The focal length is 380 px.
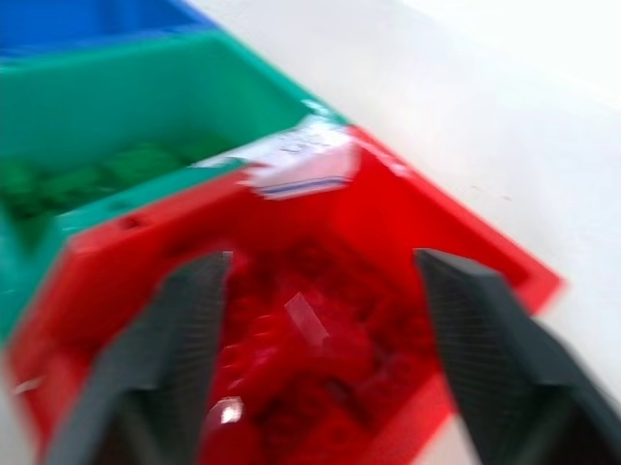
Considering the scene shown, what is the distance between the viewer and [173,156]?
25.0 centimetres

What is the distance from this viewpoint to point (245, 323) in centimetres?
14.9

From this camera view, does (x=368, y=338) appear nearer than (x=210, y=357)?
No

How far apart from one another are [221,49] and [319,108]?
84 millimetres

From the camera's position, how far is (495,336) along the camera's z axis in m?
0.07

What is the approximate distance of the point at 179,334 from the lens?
6.4cm

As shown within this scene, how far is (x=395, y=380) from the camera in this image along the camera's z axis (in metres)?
0.16

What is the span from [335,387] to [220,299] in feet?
0.28

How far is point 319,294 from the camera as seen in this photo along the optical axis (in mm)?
174

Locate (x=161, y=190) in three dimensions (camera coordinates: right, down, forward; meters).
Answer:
(-0.053, -0.016, 0.143)

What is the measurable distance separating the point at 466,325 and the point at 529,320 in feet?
0.04

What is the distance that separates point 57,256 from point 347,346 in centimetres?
11.2

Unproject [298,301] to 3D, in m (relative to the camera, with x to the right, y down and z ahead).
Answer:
(-0.003, 0.029, 0.161)

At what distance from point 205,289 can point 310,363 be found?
0.09 m

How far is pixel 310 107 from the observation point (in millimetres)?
209

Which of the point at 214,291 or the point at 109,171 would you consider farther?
the point at 109,171

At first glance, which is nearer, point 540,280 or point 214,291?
point 214,291

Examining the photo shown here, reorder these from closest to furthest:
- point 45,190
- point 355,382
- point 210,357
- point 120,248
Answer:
point 210,357 → point 120,248 → point 355,382 → point 45,190

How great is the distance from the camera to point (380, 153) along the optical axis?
0.631ft

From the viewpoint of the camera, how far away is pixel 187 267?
0.09 m

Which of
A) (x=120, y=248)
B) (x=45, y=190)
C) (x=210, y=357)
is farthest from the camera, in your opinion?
(x=45, y=190)

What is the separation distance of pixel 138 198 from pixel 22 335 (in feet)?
0.20

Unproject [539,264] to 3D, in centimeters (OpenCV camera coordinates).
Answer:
(9.8, 1.4, 15.7)
